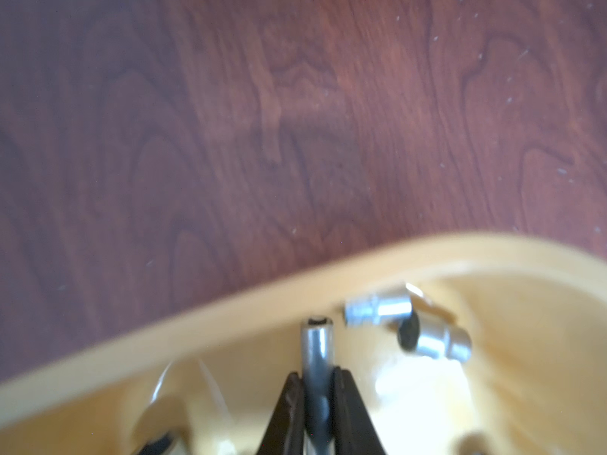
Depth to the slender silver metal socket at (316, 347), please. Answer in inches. About 3.1 inches
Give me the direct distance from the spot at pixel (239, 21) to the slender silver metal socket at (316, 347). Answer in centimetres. About 12.2 centimetres
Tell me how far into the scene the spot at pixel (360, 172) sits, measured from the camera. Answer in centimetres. About 10.6 centimetres
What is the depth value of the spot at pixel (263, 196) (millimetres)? About 108 millimetres
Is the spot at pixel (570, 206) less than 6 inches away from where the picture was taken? Yes
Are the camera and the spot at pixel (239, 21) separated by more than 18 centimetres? No
